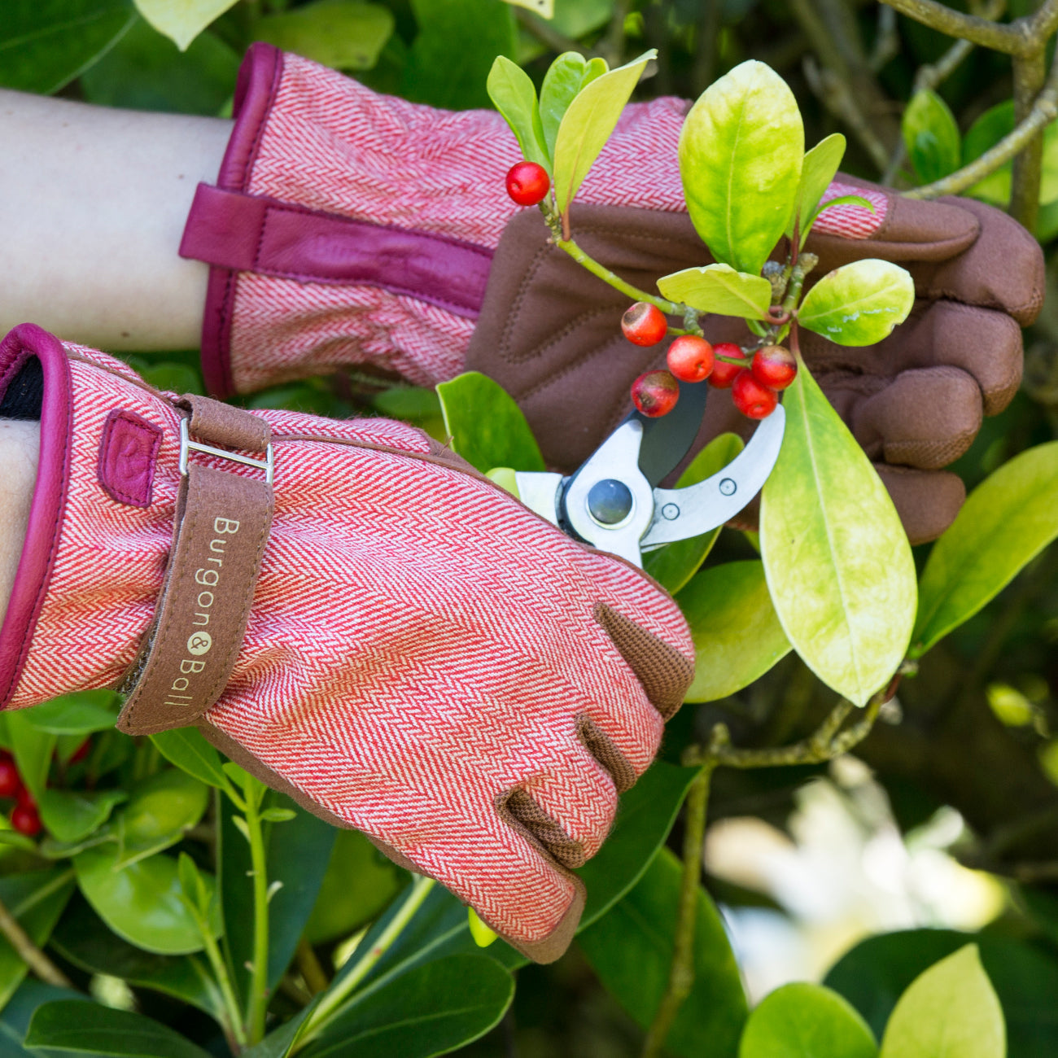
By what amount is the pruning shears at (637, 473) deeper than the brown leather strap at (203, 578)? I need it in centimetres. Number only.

5.9

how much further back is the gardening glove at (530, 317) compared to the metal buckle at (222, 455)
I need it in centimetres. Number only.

7.4

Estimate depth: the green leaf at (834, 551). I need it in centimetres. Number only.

41.5

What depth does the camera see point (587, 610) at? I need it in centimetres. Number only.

43.8

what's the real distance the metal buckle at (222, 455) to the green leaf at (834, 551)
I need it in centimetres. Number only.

15.4

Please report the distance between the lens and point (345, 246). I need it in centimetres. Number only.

49.8

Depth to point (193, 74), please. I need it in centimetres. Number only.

58.4

